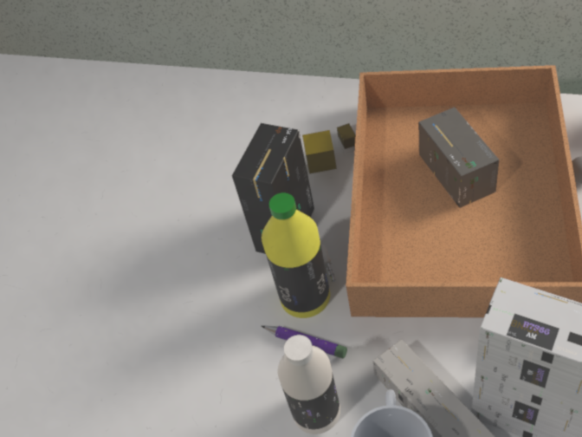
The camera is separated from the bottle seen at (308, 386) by 81.8 cm.
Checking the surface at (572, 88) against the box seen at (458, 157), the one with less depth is the box seen at (458, 157).
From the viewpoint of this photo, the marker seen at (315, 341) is 97.1 cm away.
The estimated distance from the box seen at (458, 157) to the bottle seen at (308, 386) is 41.4 cm.
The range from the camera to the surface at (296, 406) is 85.5 cm.
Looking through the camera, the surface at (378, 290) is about 94.4 cm away.
